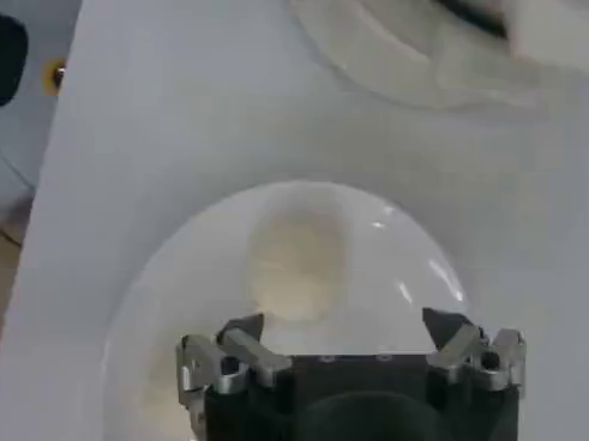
The distance from the camera to the spot at (41, 28) is 77 cm.
The 3D distance between the spot at (29, 416) and the baozi at (298, 264) comes to 22 cm.
Measured from the camera, the spot at (92, 382) is 30 cm away.
The camera's distance to the baozi at (298, 264) comes out to 33 cm.
The spot at (398, 408) sits 10 cm from the camera.
As the crow flies, the spot at (398, 408) to the spot at (92, 382) is 28 cm.
